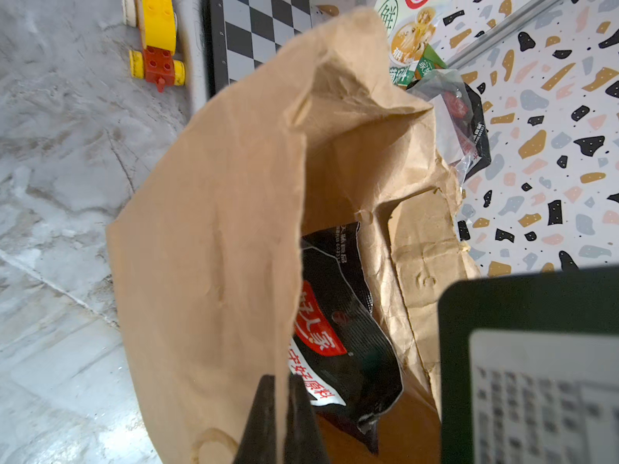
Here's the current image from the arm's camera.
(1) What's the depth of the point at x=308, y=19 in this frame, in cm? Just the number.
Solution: 45.5
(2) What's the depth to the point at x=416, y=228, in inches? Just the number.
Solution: 9.1
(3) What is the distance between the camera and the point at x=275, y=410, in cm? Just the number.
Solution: 7.3
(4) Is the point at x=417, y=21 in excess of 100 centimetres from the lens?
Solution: No.
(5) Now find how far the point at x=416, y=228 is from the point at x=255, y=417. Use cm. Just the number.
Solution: 19.8
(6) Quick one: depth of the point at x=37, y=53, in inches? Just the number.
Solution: 9.9
